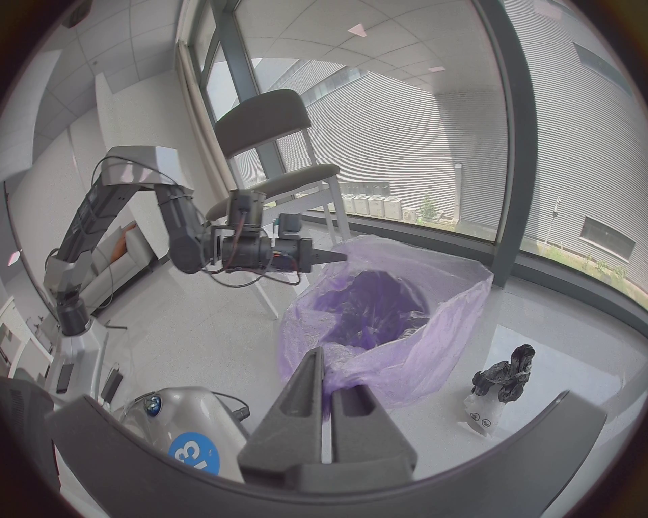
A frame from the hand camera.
Query: Which is further off, point (306,160) or point (468,218)?
Result: point (306,160)
Query: Depth reading at point (406,224), in centimeters? Just the number.
Result: 80.8
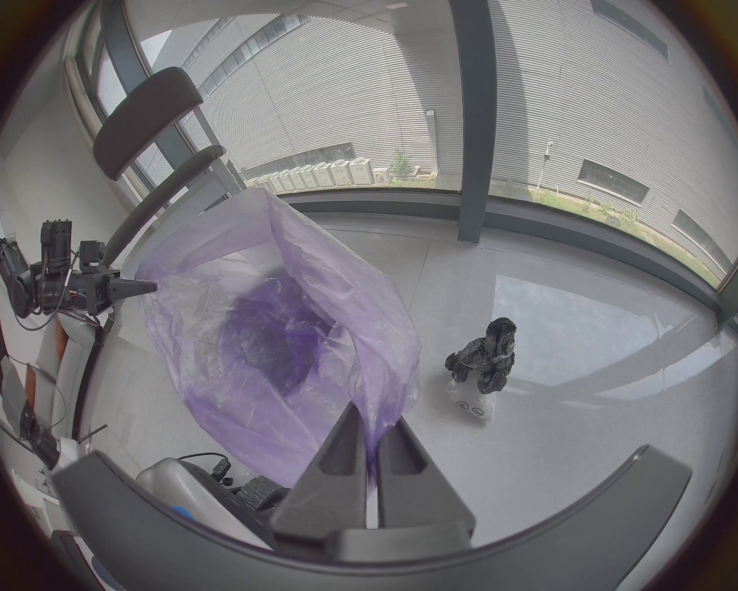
Query: Which is further off, point (432,219) or point (519,420)?
Result: point (432,219)
Query: Depth reading at point (427,337), in centimeters? Just the number.
Result: 42.8
